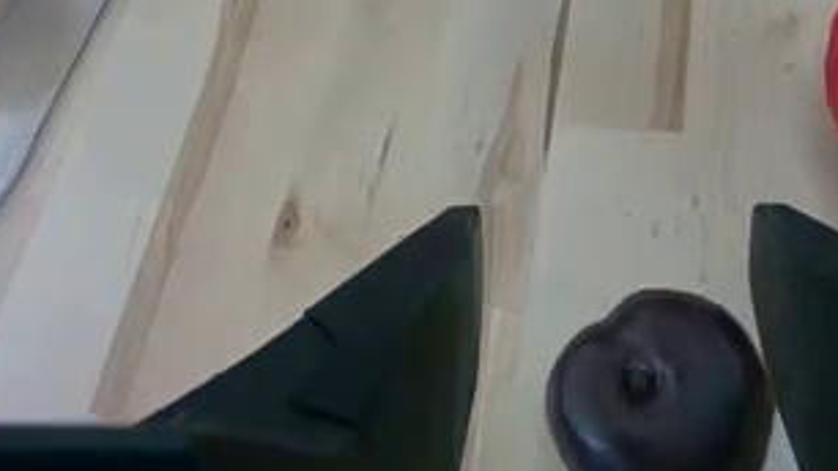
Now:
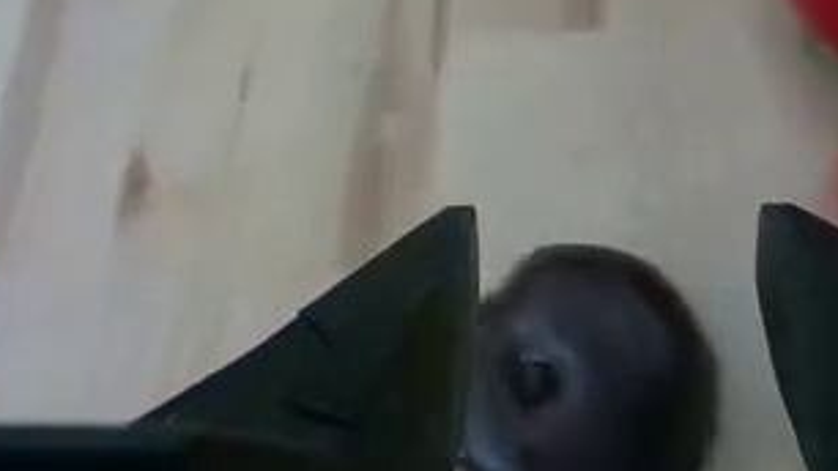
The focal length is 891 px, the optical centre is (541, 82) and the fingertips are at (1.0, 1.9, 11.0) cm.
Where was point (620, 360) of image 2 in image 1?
[703, 378]
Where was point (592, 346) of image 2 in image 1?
[682, 365]
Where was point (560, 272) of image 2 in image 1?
[657, 308]
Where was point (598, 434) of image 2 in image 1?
[684, 431]
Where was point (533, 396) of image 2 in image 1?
[640, 395]
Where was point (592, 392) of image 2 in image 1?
[681, 400]
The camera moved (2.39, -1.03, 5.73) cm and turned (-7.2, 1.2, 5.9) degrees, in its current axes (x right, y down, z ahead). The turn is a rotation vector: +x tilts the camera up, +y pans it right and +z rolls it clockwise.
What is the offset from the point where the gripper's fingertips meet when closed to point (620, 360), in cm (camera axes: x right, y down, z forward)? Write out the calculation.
Match in image 1: (703, 378)
Lens distortion: small
Without the rotation = (703, 378) rotated by (7.2, -1.2, -5.9) degrees = (702, 241)
Disparity in y = 241 - 360 = -119 px
Pixels from centre = 241 - 82 = 159 px
Depth = (focal length × move down - pixels from centre × move ahead) / disparity = (891 × (-1.03) - 159 × 5.73) / (-119) = (-917.73 - 911.07) / (-119) = -1828.8 / (-119) = 15.4 cm
Right of the camera = (x - centre x) × depth / focal length = (620 - 541) × 15.4 / 891 = 1.4 cm
Down from the camera = (y - centre y) × depth / focal length = (360 - 82) × 15.4 / 891 = 4.8 cm
From the fingertips = (right, down, depth) - fingertips = (1.4, 4.8, 15.4) - (1.0, 1.9, 11.0) = (0.4, 2.9, 4.4) cm
Between the fingers? no
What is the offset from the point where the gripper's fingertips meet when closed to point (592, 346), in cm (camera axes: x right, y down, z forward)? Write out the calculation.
Match in image 1: (682, 365)
Lens distortion: small
Without the rotation = (682, 365) rotated by (7.2, -1.2, -5.9) degrees = (681, 231)
Disparity in y = 231 - 346 = -115 px
Pixels from centre = 231 - 82 = 149 px
Depth = (focal length × move down - pixels from centre × move ahead) / disparity = (891 × (-1.03) - 149 × 5.73) / (-115) = (-917.73 - 853.77) / (-115) = -1771.5 / (-115) = 15.4 cm
Right of the camera = (x - centre x) × depth / focal length = (592 - 541) × 15.4 / 891 = 0.9 cm
Down from the camera = (y - centre y) × depth / focal length = (346 - 82) × 15.4 / 891 = 4.6 cm
From the fingertips = (right, down, depth) - fingertips = (0.9, 4.6, 15.4) - (1.0, 1.9, 11.0) = (-0.1, 2.7, 4.4) cm
Between the fingers? no
